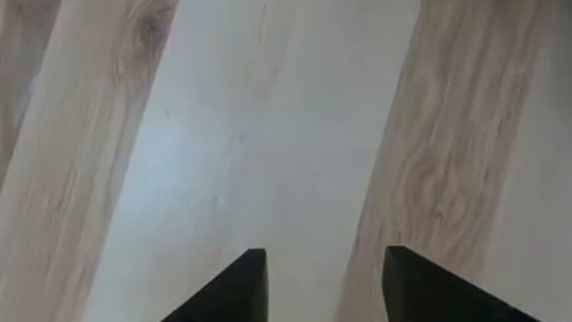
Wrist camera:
- line length point 102,205 to point 531,292 (cm): 16
- point 403,159 distance from lens (cm): 18
- 3D dist point 80,200 to point 192,257 (cm): 5
- camera-to-point 531,292 distance (cm): 17
- point 266,182 → point 472,147 length (cm): 8
